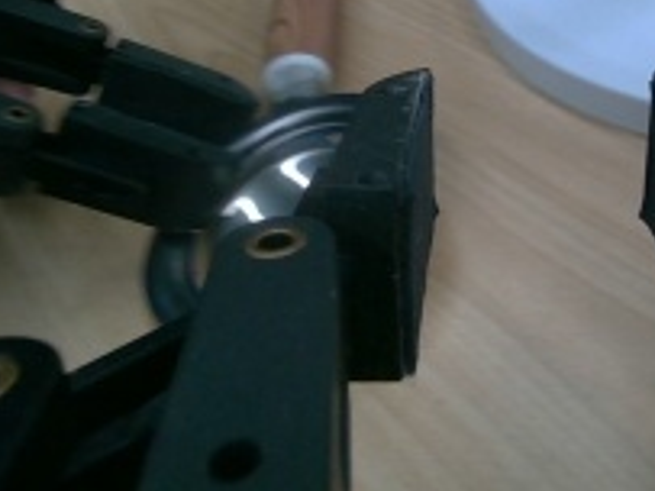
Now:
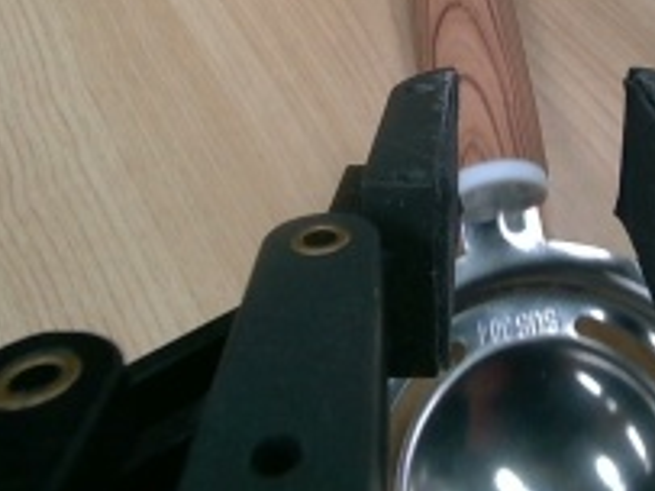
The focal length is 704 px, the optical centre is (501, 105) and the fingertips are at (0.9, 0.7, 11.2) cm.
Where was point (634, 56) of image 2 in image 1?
[507, 131]
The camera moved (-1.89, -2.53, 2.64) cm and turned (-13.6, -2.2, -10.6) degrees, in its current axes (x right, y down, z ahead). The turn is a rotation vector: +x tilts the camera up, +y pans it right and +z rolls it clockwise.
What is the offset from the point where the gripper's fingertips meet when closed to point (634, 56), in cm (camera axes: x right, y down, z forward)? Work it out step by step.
In image 1: (507, 131)
Lens distortion: small
Without the rotation = (507, 131) rotated by (13.6, 2.2, 10.6) degrees = (545, -34)
Shift in y = -34 - 56 = -90 px
Pixels from centre = -34 - 105 = -139 px
Depth = (focal length · move down - pixels from centre · move ahead) / shift = (704 · (-2.53) - (-139) · 2.64) / (-90) = (-1781.12 - (-366.96)) / (-90) = -1414.16 / (-90) = 15.7 cm
Right of the camera = (x - centre x) · depth / focal length = (634 - 501) · 15.7 / 704 = 3.0 cm
Down from the camera = (y - centre y) · depth / focal length = (56 - 105) · 15.7 / 704 = -1.1 cm
From the fingertips = (right, down, depth) - fingertips = (3.0, -1.1, 15.7) - (0.9, 0.7, 11.2) = (2.1, -1.8, 4.5) cm
Between the fingers? no
